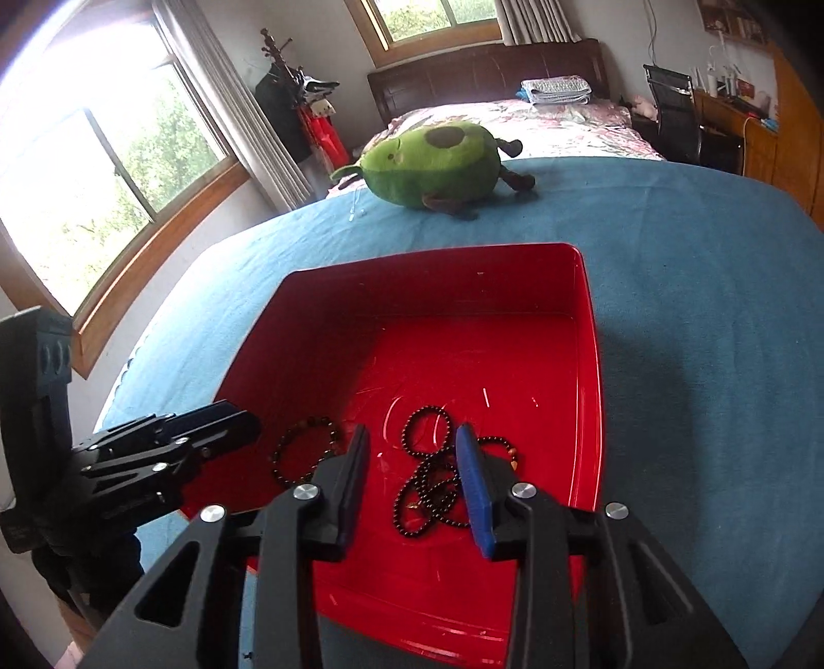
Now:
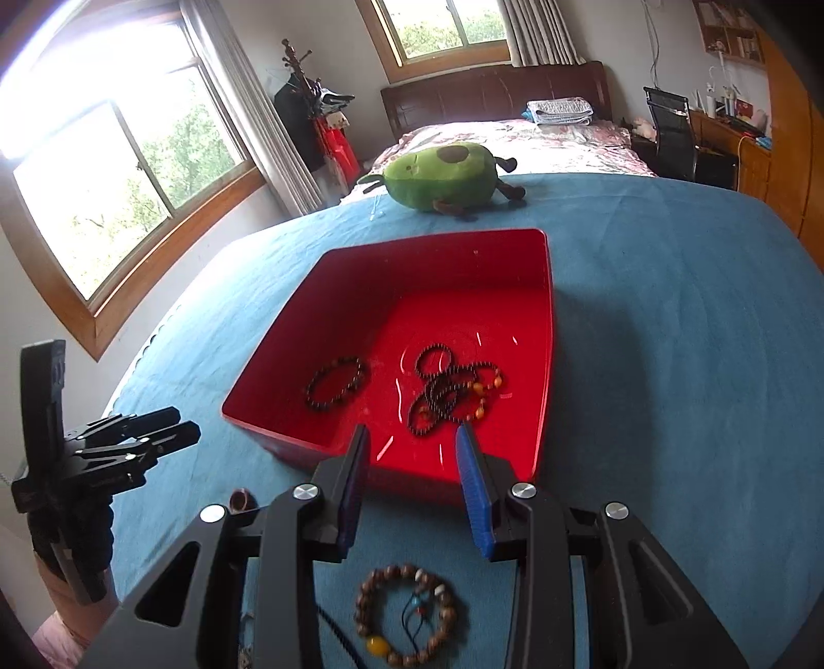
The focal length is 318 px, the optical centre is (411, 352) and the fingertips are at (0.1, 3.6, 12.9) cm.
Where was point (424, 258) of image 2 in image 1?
[414, 278]
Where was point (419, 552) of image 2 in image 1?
out of view
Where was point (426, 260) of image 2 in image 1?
[416, 280]
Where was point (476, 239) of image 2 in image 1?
[484, 256]
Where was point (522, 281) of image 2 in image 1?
[546, 313]
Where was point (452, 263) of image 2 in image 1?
[452, 286]
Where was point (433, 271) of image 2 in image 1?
[424, 295]
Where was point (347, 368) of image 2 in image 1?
[319, 432]
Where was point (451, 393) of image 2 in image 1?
[449, 485]
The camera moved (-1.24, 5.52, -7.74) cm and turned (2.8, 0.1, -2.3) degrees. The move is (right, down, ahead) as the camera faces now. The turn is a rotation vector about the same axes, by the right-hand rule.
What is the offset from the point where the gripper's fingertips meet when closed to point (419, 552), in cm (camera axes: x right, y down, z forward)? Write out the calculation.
Match in image 1: out of view, so can't triangulate
Estimated depth: about 18.3 cm
Right of the camera: about 0.6 cm
Down from the camera: about 13.5 cm
Offset = (right, down, depth) - fingertips = (0.6, 13.5, 18.3) - (0.1, 3.6, 12.9) = (0.5, 9.9, 5.4) cm
Is that point where the fingertips would close? no
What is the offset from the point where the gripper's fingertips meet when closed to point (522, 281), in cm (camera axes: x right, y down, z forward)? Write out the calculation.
Match in image 1: (546, 313)
Lens distortion: small
Without the rotation = (546, 313) rotated by (-2.8, -0.1, 2.3) degrees = (546, 334)
Disparity in y = 334 - 281 = 53 px
Pixels from centre = 334 - 352 = -18 px
Depth = (focal length * move down - pixels from centre * move ahead) / disparity = (318 * 5.52 - (-18) * (-7.74)) / 53 = (1755.36 - 139.32) / 53 = 1616.04 / 53 = 30.5 cm
Right of the camera: about 11.5 cm
Down from the camera: about -7.2 cm
Offset = (right, down, depth) - fingertips = (11.5, -7.2, 30.5) - (0.1, 3.6, 12.9) = (11.4, -10.8, 17.6) cm
Is that point where the fingertips would close? no
